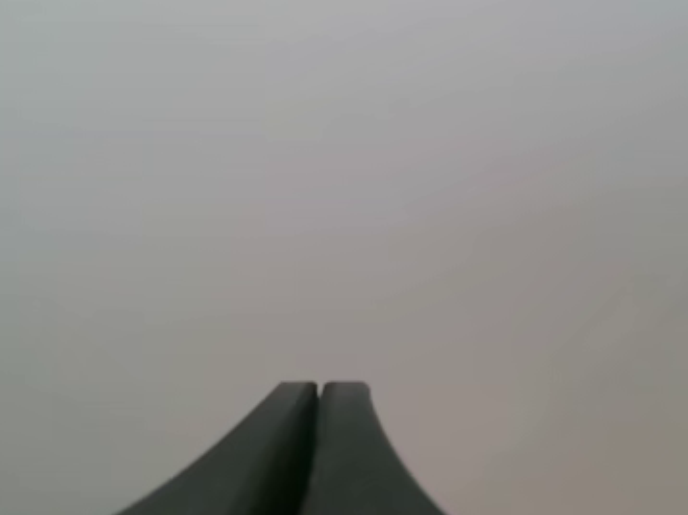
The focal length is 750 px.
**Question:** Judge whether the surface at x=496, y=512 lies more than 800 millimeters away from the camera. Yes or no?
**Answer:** no

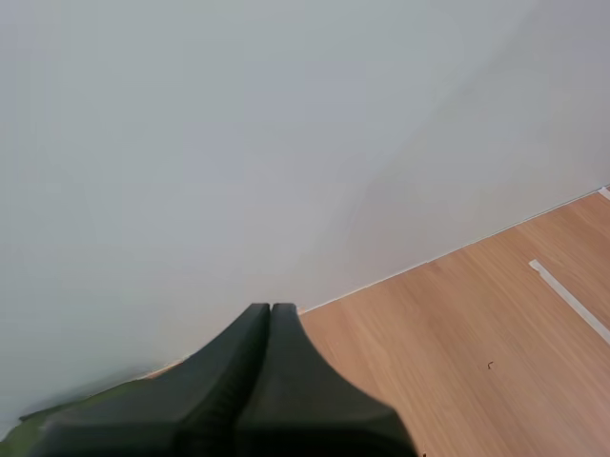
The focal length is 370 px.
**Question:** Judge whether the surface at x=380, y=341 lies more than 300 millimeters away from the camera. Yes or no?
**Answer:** yes

